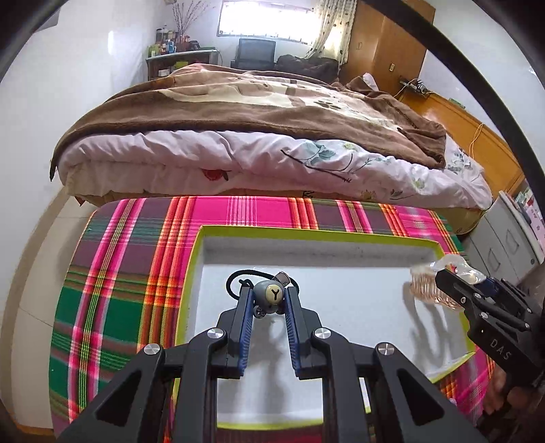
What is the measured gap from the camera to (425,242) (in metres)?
0.20

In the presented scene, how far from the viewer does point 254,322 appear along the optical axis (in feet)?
0.51

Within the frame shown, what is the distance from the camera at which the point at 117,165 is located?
0.41m

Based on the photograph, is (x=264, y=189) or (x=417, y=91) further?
(x=417, y=91)

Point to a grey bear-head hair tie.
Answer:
(270, 295)

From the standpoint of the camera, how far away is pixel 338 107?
0.85 metres

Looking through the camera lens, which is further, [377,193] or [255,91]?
[255,91]

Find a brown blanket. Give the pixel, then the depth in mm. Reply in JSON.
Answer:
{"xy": [255, 112], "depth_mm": 570}

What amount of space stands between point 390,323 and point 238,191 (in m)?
0.44

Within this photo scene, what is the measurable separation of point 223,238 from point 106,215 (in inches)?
6.59

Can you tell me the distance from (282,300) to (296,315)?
0.03 metres

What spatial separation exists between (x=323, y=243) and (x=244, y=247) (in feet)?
0.24

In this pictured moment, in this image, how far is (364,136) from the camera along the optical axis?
2.102ft

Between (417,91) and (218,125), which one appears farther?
(417,91)

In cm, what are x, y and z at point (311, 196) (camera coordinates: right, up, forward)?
(10.4, 10.5, 51.4)

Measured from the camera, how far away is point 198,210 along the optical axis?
0.23 meters

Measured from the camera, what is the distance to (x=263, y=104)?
2.127 feet

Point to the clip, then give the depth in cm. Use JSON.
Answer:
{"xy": [425, 286], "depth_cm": 16.1}

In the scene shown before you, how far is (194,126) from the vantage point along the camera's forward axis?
0.45 metres

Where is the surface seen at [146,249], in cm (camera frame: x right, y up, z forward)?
(-12.4, -1.1, 18.3)
